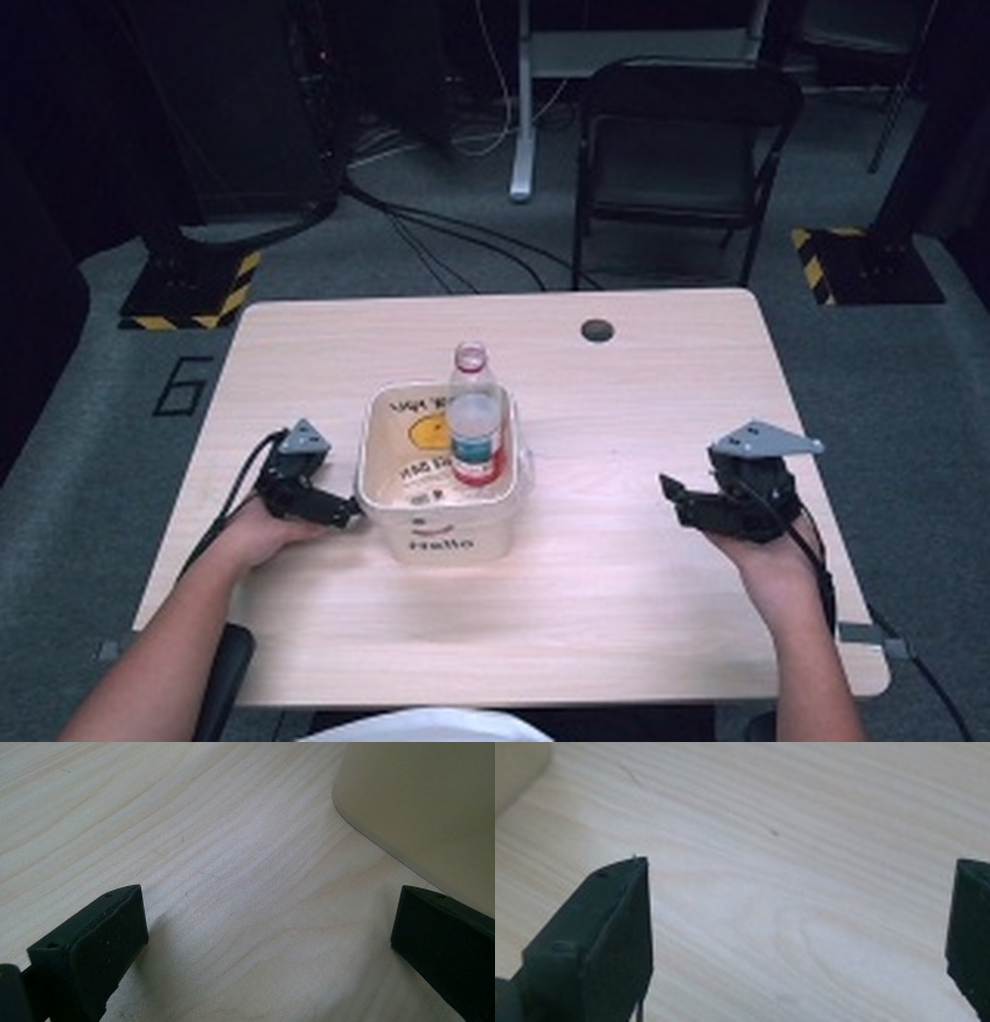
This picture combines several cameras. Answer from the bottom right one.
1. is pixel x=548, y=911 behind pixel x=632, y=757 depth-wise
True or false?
False.
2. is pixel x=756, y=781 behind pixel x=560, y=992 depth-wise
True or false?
True.
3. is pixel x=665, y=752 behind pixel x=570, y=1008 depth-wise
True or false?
True.
